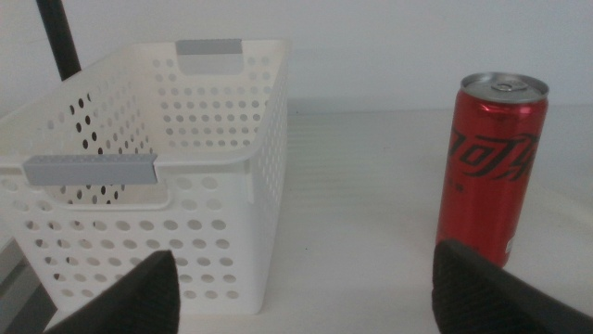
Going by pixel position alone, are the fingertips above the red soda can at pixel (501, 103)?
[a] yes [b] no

b

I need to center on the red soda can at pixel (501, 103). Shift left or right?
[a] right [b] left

a

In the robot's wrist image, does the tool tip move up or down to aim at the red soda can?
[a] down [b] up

b

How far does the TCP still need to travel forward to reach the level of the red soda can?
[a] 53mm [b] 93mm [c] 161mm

c

